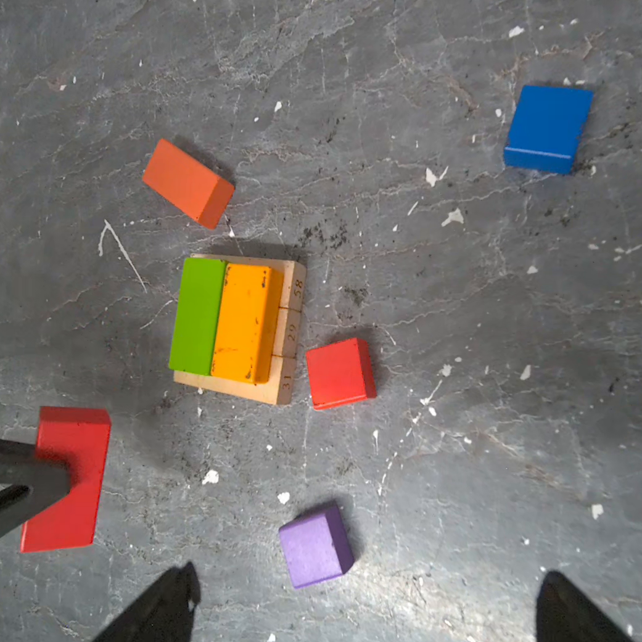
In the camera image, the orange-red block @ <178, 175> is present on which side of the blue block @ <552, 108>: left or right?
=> Left.
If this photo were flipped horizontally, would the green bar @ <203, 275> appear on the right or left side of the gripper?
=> Right.
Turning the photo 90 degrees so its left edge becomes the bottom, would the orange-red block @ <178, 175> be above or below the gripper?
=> Below.
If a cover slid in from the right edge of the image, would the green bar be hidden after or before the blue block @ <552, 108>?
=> After.
